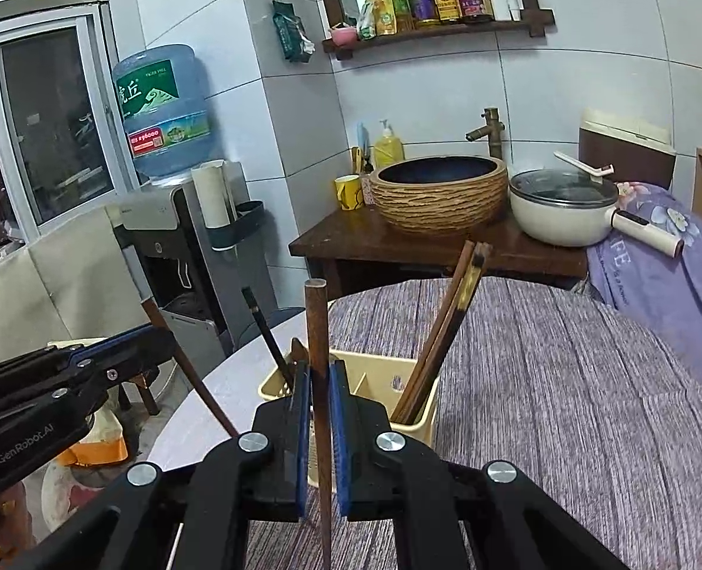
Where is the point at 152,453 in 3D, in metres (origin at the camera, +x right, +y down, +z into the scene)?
(-0.273, 0.241, 0.413)

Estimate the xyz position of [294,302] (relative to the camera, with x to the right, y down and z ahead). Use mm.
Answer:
(-195, 59, 1244)

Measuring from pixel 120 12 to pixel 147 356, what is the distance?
1.40 metres

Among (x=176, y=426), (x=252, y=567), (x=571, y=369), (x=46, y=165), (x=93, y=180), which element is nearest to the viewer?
(x=252, y=567)

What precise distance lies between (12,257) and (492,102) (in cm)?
152.4

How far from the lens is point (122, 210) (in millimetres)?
962

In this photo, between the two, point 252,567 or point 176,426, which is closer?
point 252,567

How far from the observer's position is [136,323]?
1.10 meters

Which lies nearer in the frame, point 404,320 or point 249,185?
point 404,320

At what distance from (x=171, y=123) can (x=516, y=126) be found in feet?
3.39

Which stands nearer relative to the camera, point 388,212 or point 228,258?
point 388,212

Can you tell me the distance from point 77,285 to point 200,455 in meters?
0.84

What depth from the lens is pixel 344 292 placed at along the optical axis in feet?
3.53

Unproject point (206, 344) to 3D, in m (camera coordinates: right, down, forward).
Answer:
(-0.465, 0.195, 1.096)

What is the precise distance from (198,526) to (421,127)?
1256mm

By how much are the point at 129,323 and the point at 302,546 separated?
3.489 feet

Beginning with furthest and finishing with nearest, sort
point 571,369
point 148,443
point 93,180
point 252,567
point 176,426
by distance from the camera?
point 93,180 > point 148,443 > point 176,426 > point 571,369 > point 252,567

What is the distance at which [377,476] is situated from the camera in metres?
0.07

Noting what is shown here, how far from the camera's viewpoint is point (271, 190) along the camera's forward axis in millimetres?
1044

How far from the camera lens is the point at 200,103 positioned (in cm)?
90.1

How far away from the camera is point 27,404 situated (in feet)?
0.28

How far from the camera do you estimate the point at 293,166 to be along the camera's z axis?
3.363 ft

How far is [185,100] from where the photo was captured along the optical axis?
0.84 meters
